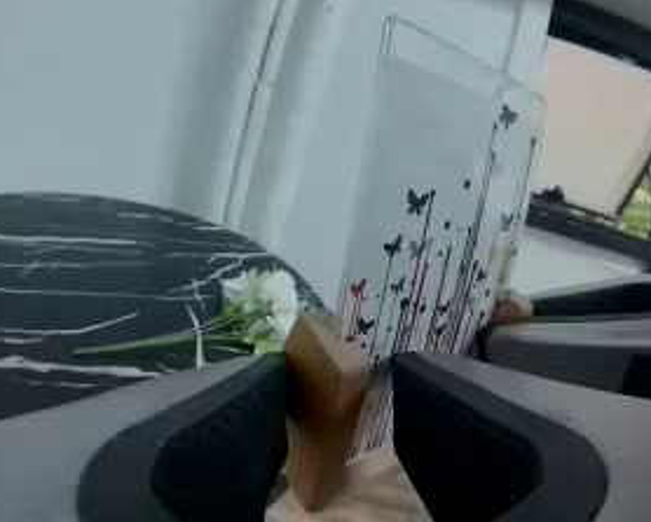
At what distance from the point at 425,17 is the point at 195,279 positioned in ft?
3.273

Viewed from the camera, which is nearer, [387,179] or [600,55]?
[387,179]

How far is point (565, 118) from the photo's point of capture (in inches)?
51.57

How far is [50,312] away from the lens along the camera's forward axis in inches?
15.75

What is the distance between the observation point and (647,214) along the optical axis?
1.380 meters

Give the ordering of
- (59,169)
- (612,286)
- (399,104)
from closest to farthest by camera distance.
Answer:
(399,104) → (612,286) → (59,169)

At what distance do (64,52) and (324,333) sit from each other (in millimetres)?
894

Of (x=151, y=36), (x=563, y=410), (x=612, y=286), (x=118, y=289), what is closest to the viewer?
(x=563, y=410)

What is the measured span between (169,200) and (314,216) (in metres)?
0.571

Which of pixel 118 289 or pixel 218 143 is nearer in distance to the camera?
pixel 118 289

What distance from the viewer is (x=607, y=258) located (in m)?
1.256

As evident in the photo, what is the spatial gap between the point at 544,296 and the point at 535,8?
116.7cm

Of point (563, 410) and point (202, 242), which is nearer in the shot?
point (563, 410)

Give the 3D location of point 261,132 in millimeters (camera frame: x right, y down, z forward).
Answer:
(-184, -358, 936)

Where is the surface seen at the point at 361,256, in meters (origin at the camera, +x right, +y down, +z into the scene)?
(0.011, -0.001, 0.103)

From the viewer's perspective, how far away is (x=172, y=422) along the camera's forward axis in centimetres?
7.3

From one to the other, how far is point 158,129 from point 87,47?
0.395 meters

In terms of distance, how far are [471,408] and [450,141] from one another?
75 millimetres

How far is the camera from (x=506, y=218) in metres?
0.124

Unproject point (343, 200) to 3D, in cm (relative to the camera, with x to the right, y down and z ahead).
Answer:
(5.8, -19.7, 114.0)

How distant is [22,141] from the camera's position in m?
0.600

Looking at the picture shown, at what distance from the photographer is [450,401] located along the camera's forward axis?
0.295 ft

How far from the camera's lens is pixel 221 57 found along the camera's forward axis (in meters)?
1.055
